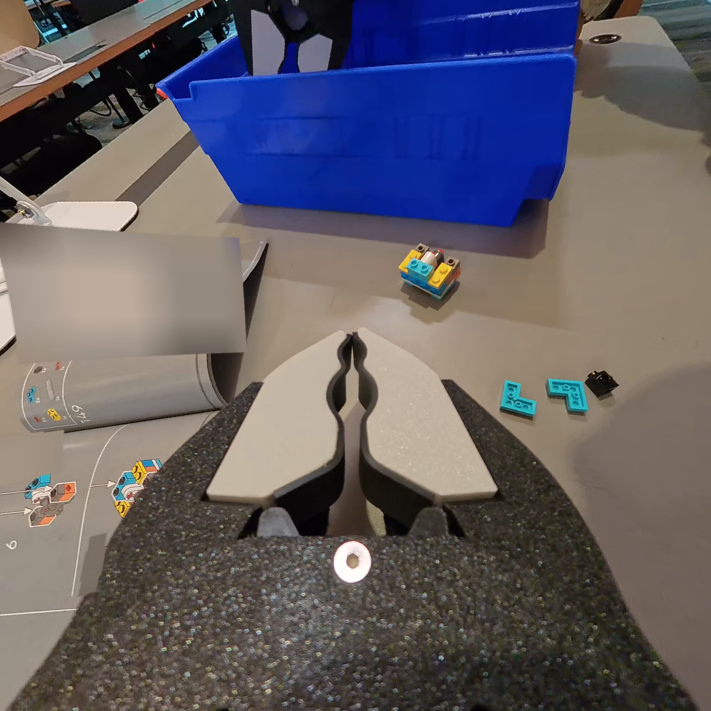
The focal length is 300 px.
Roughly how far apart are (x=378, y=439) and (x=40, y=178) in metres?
2.31

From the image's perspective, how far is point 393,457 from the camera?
2.82 inches

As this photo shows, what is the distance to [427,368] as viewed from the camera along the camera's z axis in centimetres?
10.1

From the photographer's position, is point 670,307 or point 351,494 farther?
point 670,307

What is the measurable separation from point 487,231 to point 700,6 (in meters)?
4.30

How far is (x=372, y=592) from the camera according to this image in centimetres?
4.6

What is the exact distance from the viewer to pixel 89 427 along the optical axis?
0.19 metres

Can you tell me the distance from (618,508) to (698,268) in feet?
0.55

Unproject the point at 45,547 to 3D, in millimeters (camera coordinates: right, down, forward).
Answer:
(-146, 91, 144)

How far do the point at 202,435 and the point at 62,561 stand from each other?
13.9cm

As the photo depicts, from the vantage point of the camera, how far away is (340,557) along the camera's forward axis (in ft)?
0.17

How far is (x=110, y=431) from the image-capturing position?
17.2 centimetres

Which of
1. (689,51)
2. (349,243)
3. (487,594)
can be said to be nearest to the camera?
(487,594)

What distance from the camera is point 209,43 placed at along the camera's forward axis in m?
3.49

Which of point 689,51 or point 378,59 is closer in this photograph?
point 378,59

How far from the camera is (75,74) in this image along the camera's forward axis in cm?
127.6

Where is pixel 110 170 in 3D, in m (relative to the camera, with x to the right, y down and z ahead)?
(-0.337, -0.255, 0.419)

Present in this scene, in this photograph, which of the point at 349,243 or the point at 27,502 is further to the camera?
the point at 349,243

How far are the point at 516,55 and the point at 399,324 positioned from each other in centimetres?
30.5

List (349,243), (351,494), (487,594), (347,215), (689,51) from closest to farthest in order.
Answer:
(487,594)
(351,494)
(349,243)
(347,215)
(689,51)

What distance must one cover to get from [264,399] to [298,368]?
17mm

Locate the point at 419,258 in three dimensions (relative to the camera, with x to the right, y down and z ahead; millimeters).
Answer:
(44, -65, 204)

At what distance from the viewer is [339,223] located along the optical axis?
274 millimetres
